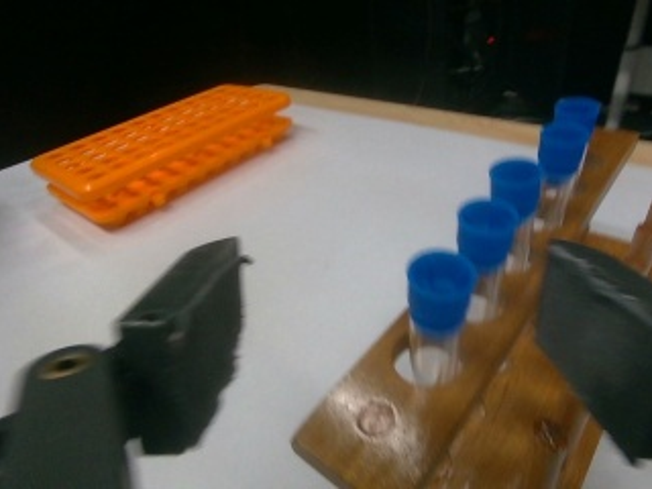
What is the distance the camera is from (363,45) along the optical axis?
1573mm

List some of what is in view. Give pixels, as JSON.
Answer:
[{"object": "wooden rack", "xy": [485, 388]}]

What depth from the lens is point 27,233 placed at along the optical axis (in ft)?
1.37

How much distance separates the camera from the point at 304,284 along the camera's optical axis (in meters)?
0.30

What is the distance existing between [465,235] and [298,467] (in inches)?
5.95

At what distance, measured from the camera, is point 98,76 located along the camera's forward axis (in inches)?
41.63

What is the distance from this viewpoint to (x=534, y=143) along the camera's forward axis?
46.1cm

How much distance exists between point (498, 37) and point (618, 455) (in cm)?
212.9

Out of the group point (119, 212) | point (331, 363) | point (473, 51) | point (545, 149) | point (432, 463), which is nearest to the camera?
point (432, 463)

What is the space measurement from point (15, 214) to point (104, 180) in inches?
5.90

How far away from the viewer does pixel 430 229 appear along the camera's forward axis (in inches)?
13.15

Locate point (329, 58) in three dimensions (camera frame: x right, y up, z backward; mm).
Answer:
(13, 692, -1638)

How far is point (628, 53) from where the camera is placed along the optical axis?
53.53 inches

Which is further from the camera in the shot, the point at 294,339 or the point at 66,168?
the point at 66,168

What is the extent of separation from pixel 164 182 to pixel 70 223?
0.318 feet

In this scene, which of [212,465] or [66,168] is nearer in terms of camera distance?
[212,465]

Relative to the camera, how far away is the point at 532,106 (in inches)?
70.85

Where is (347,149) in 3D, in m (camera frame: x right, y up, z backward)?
(0.023, 0.101, -0.469)
